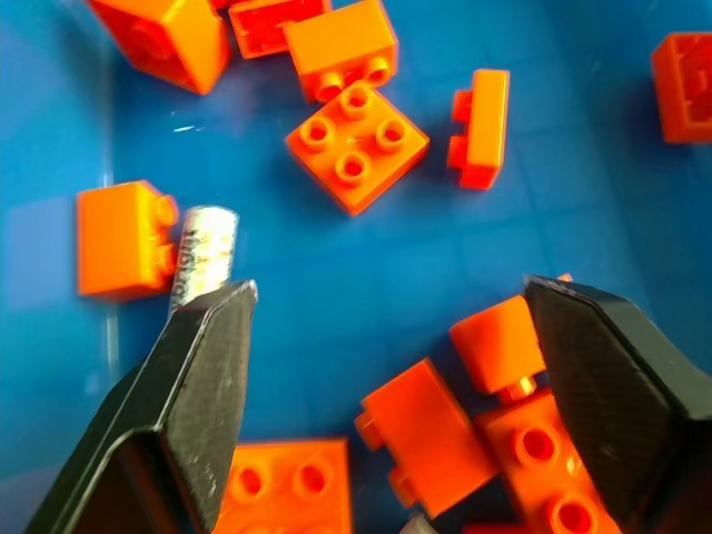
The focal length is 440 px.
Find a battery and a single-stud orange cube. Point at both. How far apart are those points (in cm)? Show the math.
Battery: at (206, 253), depth ≈ 11.6 cm
Single-stud orange cube: at (127, 253), depth ≈ 11.4 cm
Difference in the image plane ≈ 2.0 cm
Depth difference = 11.6 − 11.4 = 0.2 cm
Total distance = √(difference in the image plane² + depth difference²) = √(2.0² + 0.2²) = 2.0 cm
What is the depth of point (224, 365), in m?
0.08
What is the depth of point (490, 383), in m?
0.10
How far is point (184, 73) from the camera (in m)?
0.13
